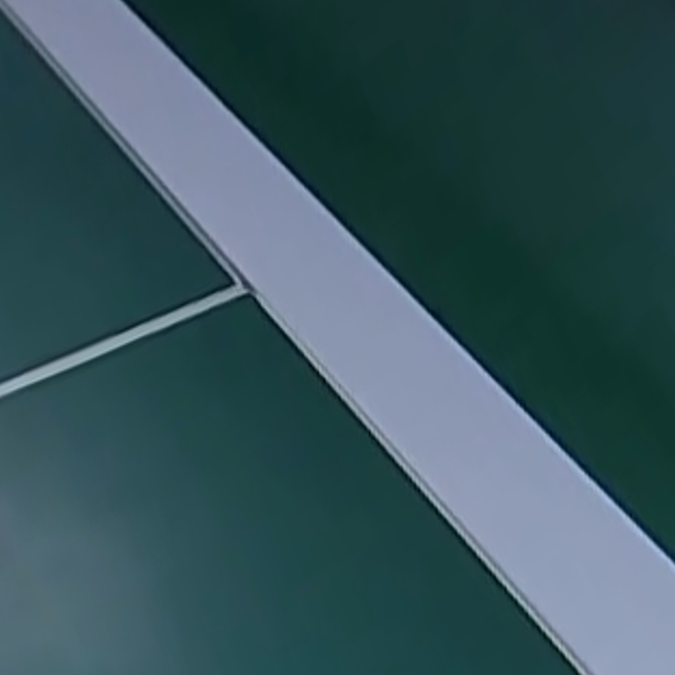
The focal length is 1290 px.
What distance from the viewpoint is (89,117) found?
574 millimetres

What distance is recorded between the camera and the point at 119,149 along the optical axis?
23.59 inches

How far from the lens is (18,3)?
0.508m

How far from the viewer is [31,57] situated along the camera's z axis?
1.745 ft

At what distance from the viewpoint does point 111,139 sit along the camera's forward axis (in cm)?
59.2

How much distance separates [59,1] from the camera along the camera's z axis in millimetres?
518

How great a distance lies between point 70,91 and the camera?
21.98 inches
